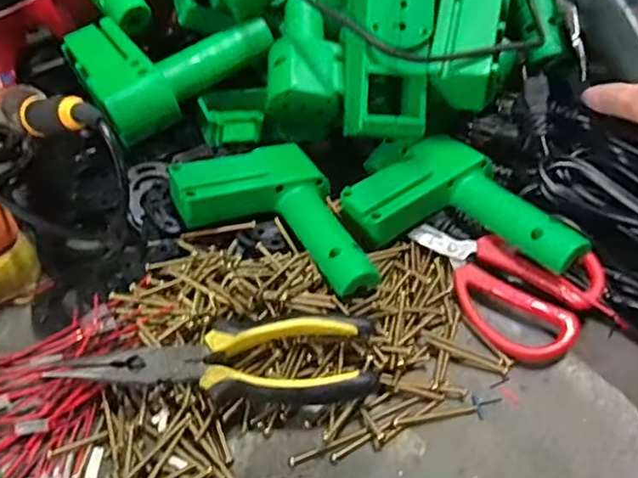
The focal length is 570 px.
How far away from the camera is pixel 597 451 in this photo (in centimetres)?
33.6

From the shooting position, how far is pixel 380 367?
35.6cm

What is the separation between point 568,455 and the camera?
1.102 feet

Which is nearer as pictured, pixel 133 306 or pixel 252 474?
pixel 252 474

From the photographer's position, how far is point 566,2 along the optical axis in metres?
0.452

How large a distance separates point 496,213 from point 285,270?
0.510ft

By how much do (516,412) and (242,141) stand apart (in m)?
0.297

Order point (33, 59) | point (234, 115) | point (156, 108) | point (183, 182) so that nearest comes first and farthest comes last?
1. point (183, 182)
2. point (156, 108)
3. point (234, 115)
4. point (33, 59)

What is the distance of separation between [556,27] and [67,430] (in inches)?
18.02

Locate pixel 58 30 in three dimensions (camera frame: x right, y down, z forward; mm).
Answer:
(-249, -199, 552)

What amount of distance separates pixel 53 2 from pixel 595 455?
1.910 feet

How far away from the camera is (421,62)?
40.9 centimetres

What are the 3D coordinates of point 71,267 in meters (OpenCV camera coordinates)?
(-0.182, 0.021, 0.416)

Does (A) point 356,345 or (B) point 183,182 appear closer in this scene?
(A) point 356,345

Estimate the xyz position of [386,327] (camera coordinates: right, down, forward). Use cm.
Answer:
(4.6, 6.0, 38.0)

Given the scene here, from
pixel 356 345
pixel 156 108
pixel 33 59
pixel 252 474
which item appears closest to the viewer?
pixel 252 474

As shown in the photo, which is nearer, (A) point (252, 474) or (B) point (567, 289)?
(A) point (252, 474)

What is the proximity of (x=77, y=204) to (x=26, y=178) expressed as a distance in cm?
6.4

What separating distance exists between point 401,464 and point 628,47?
336 mm

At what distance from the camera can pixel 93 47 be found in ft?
1.559

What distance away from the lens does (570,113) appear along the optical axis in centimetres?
47.1

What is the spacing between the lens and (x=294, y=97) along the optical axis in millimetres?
449

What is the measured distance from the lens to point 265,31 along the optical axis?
0.480 m
